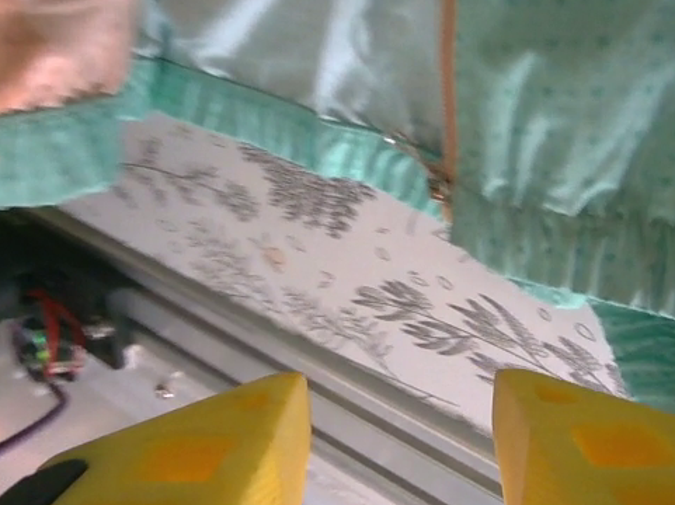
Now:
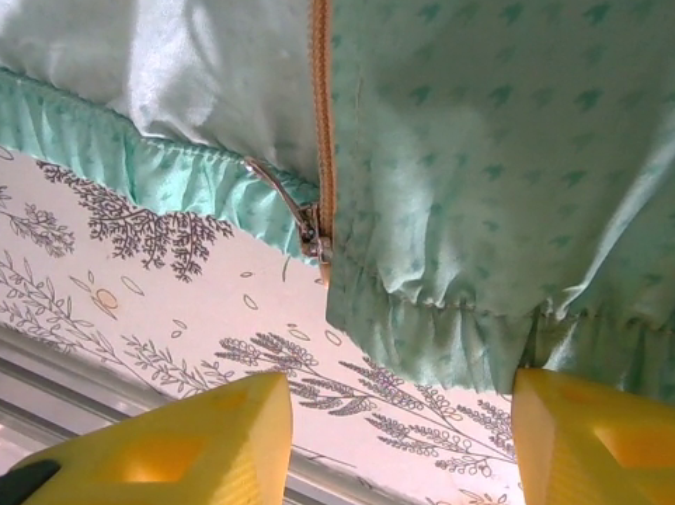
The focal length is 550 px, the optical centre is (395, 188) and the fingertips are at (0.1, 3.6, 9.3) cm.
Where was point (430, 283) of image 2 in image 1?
[513, 189]
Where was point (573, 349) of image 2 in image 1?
[613, 246]
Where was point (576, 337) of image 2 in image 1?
[614, 235]
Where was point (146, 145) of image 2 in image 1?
[322, 125]
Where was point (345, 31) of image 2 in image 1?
[461, 35]
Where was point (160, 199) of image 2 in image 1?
[328, 166]
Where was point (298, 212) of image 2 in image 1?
[427, 166]
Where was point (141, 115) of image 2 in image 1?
[320, 104]
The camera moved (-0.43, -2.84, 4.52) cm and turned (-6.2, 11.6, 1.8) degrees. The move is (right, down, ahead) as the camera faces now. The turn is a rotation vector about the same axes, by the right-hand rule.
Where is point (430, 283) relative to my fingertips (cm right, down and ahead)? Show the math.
In image 1: (513, 189)
Lens distortion: small
Without the rotation = (513, 189) rotated by (6.2, -11.6, -1.8) degrees = (399, 128)
Shift in y = 128 - 283 = -155 px
Pixels from centre = 128 - 188 = -60 px
Depth = (focal length × move down - pixels from centre × move ahead) / shift = (550 × (-2.84) - (-60) × 4.52) / (-155) = (-1562 - (-271.2)) / (-155) = -1290.8 / (-155) = 8.3 cm
Right of the camera = (x - centre x) × depth / focal length = (430 - 395) × 8.3 / 550 = 0.5 cm
Down from the camera = (y - centre y) × depth / focal length = (283 - 188) × 8.3 / 550 = 1.4 cm
From the fingertips = (right, down, depth) - fingertips = (0.5, 1.4, 8.3) - (0.1, 3.6, 9.3) = (0.4, -2.2, -1.0) cm
Would closing now pinch that exact spot? no
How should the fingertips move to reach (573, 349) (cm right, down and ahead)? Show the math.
In image 1: (613, 246)
Lens distortion: small
Without the rotation = (613, 246) rotated by (6.2, -11.6, -1.8) degrees = (492, 180)
Shift in y = 180 - 349 = -169 px
Pixels from centre = 180 - 188 = -8 px
Depth = (focal length × move down - pixels from centre × move ahead) / shift = (550 × (-2.84) - (-8) × 4.52) / (-169) = (-1562 - (-36.16)) / (-169) = -1525.84 / (-169) = 9.0 cm
Right of the camera = (x - centre x) × depth / focal length = (573 - 395) × 9.0 / 550 = 2.9 cm
Down from the camera = (y - centre y) × depth / focal length = (349 - 188) × 9.0 / 550 = 2.6 cm
From the fingertips = (right, down, depth) - fingertips = (2.9, 2.6, 9.0) - (0.1, 3.6, 9.3) = (2.8, -1.0, -0.3) cm
Would closing now pinch that exact spot? maybe
